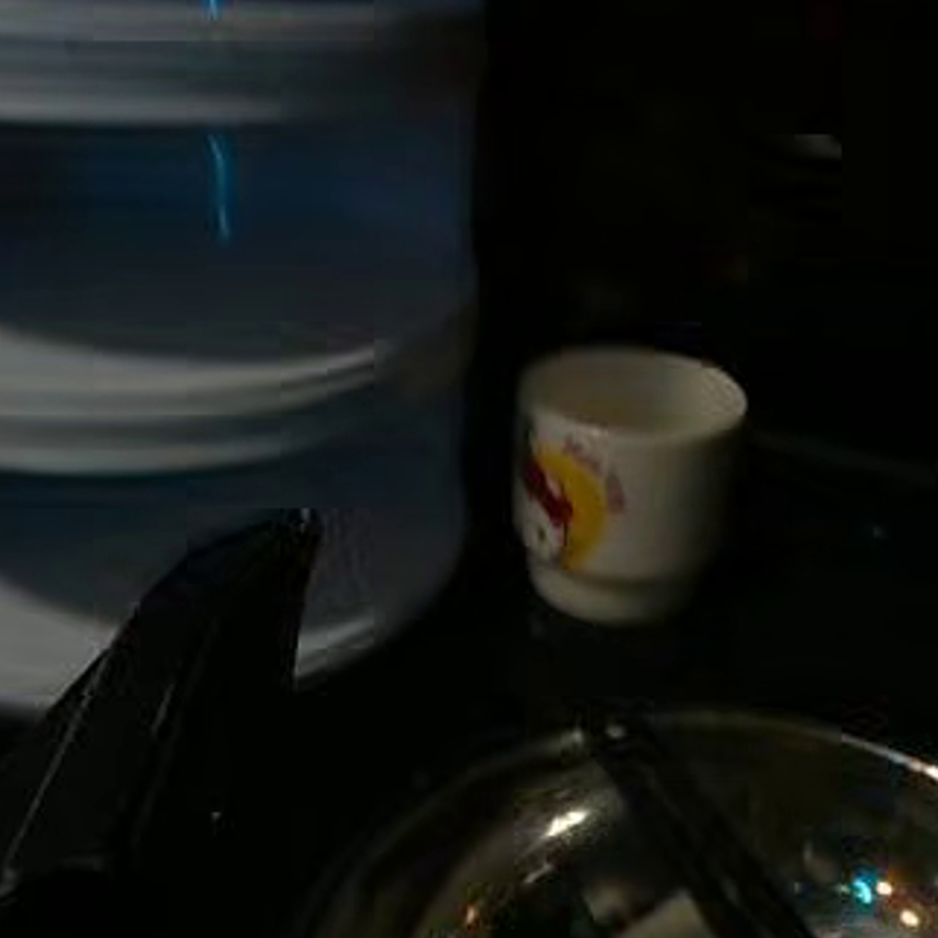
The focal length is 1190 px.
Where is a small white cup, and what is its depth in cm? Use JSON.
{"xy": [623, 477], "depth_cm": 42.7}
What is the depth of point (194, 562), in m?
0.093
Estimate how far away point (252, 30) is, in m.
0.331
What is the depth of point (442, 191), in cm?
47.3
